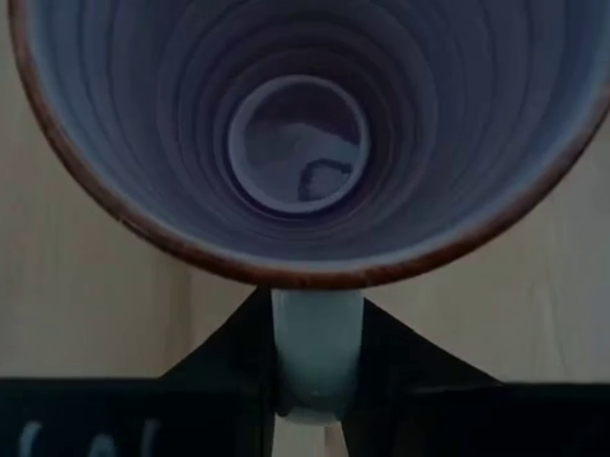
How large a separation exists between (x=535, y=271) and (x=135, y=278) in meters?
0.154

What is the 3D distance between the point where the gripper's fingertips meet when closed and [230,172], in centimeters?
4.8

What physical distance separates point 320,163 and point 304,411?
3.07 inches

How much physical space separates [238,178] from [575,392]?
10.5 centimetres

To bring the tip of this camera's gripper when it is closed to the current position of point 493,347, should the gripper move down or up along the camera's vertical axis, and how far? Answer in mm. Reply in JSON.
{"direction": "down", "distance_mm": 25}

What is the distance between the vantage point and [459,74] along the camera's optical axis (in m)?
0.094

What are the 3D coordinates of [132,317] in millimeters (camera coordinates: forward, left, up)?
(139, 61, -31)

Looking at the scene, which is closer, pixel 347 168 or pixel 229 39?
pixel 229 39

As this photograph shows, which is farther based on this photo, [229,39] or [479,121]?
[229,39]

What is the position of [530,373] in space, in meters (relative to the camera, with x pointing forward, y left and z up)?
(0.163, -0.086, -0.056)

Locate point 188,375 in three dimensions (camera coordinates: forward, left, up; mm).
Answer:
(59, 17, -22)

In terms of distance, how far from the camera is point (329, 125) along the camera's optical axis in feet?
0.432

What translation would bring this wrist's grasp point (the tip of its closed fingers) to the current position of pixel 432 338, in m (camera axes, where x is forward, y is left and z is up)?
(0.048, -0.047, -0.021)

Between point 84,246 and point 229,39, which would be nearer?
point 229,39

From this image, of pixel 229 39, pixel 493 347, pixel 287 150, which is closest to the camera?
pixel 229 39

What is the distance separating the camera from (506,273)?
0.167 metres

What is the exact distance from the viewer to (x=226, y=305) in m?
0.146

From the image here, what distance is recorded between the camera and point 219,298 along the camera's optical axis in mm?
146

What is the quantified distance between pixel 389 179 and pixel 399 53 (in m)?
0.033

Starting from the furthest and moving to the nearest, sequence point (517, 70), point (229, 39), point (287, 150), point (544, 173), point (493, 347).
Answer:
1. point (493, 347)
2. point (287, 150)
3. point (229, 39)
4. point (517, 70)
5. point (544, 173)

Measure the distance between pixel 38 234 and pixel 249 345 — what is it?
0.111 meters

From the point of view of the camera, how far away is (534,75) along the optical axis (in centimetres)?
7.0

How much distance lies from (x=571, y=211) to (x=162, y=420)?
7.39 inches

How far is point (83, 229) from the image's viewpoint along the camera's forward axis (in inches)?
5.55

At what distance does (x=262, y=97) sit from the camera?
5.03 inches

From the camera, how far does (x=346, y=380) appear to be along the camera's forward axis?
0.251 feet

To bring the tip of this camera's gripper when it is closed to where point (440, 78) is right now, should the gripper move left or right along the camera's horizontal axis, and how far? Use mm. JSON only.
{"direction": "right", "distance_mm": 31}
